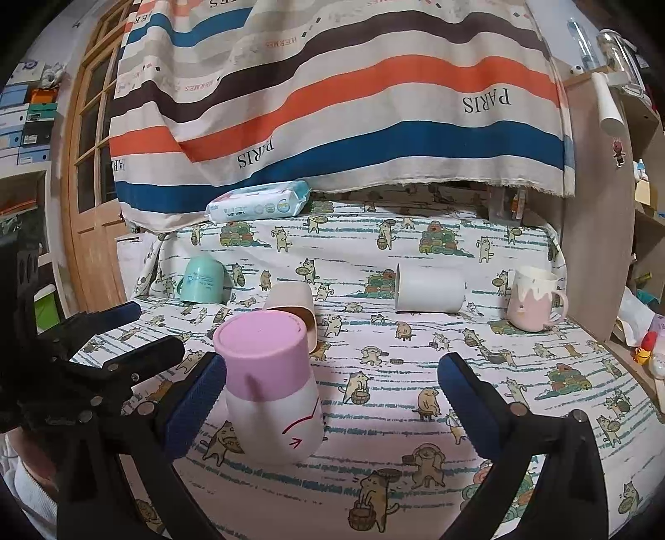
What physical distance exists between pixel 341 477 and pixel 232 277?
45.9 centimetres

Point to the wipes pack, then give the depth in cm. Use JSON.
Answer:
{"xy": [260, 202], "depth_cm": 45.8}

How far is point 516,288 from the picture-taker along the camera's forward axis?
33.3cm

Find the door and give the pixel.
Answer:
(89,165)

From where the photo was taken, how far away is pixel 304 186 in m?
0.516

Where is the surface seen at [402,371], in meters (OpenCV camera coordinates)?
(0.079, 0.104, 0.271)

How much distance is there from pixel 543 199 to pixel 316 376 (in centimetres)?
58.5

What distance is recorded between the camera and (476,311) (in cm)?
43.1

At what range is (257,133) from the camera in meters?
0.498

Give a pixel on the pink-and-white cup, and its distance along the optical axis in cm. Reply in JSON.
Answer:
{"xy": [272, 391], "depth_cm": 14.2}

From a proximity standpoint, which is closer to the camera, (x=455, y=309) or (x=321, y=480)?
(x=321, y=480)

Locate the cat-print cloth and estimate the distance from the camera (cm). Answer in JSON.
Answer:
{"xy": [415, 374], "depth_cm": 26.6}

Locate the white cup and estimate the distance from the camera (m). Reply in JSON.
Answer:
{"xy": [276, 411], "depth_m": 0.146}

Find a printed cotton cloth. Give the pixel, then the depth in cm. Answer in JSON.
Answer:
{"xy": [395, 374], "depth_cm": 26.9}

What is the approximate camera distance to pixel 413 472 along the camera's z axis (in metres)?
0.146

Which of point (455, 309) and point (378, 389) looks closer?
point (378, 389)

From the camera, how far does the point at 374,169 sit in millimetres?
449

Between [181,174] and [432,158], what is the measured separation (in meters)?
0.514

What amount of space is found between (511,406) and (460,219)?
443mm

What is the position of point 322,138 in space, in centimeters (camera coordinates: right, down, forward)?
(-2.1, -28.4, 45.3)

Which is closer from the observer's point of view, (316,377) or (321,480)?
(321,480)

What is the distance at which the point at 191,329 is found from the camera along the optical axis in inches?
14.63

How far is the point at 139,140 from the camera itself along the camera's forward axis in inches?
16.13
